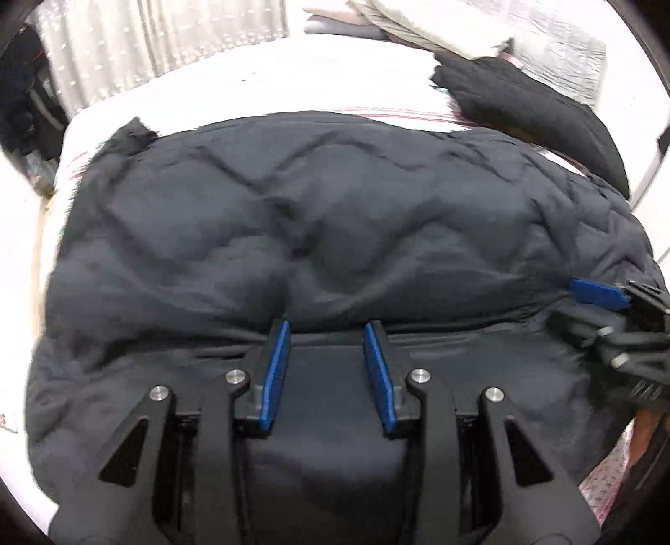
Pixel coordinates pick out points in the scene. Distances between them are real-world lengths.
The distance separating the point at x=264, y=107 and the point at x=338, y=71 is roughly 29.8 centimeters.
Along the camera's viewing axis, the point at x=195, y=214 is 12.3 centimeters out.
Comparing how far the point at x=372, y=337 and the point at x=437, y=323 are from the camera, the farther is the point at x=437, y=323.
The point at x=264, y=107 appears at a camera distance of 35.9 centimeters.
Straight-line distance, the point at x=195, y=214 to the point at x=171, y=255: 2.5 centimeters.
Comparing how far the point at x=338, y=71 and the point at x=171, y=255 are from the camera, the farther is the point at x=338, y=71.
Going straight from the point at x=372, y=337 to the point at x=437, y=323 covers 5.5 centimeters.
